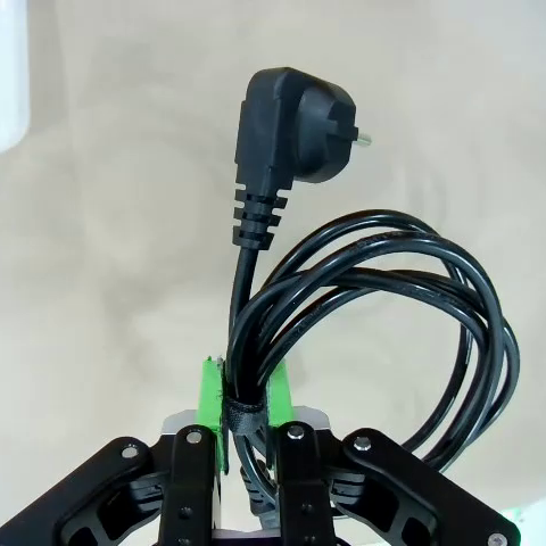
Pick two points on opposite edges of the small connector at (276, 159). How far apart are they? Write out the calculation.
True size ~ 3.6 cm
Edges: (235, 155), (344, 167)
Apparent size = sqrt((344 - 235)**2 + (167 - 155)**2) = 110 px
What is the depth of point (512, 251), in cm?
25.3
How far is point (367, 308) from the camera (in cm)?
26.3
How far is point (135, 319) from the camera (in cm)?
26.5
